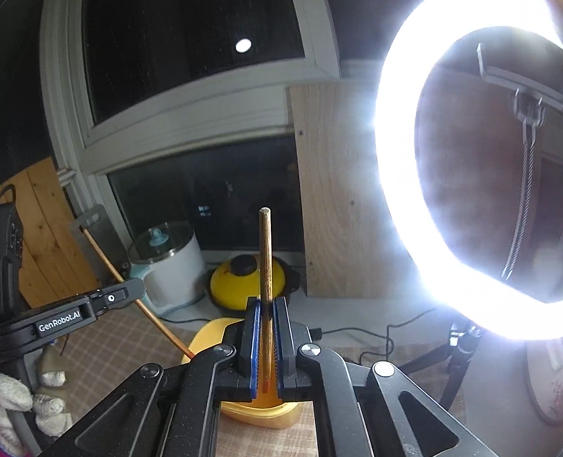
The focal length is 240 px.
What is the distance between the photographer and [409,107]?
13.1 cm

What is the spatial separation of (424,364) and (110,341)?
61.1cm

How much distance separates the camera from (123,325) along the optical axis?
1.460 ft

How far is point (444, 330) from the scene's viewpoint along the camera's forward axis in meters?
0.348

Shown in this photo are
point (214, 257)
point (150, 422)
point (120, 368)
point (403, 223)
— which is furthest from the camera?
point (214, 257)

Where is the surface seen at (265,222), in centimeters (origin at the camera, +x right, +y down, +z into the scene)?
(-0.8, -0.3, 11.6)

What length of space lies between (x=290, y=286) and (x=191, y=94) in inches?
16.34

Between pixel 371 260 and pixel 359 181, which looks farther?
pixel 371 260

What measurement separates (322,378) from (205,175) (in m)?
0.543

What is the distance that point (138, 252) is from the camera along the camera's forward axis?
1.474 feet

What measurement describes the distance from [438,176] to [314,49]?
32.2cm

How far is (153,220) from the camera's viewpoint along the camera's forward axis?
25.50 inches

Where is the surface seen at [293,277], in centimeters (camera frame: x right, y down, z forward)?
(2.3, 9.2, 44.0)

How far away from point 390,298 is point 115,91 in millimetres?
817

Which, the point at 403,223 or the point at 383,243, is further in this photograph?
the point at 383,243

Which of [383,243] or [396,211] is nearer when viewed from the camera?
[396,211]

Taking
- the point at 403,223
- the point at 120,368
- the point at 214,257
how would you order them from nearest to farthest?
the point at 403,223
the point at 120,368
the point at 214,257

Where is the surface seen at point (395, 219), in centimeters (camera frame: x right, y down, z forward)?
(9.6, -0.9, 18.3)

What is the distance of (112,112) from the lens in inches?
17.59

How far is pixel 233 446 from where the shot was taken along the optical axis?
227mm

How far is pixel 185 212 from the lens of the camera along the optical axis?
1.996 ft

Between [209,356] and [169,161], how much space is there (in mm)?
568

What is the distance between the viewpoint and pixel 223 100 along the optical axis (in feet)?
1.261
